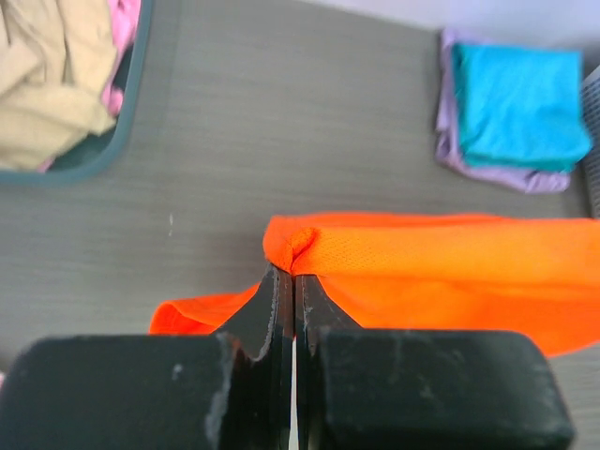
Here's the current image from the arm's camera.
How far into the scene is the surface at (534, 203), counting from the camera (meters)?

0.608m

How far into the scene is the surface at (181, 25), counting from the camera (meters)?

0.510m

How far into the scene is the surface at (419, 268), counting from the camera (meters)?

0.159m

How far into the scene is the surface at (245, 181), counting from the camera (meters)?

0.494m

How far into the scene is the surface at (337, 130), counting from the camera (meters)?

0.542m

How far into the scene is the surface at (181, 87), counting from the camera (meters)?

0.495m

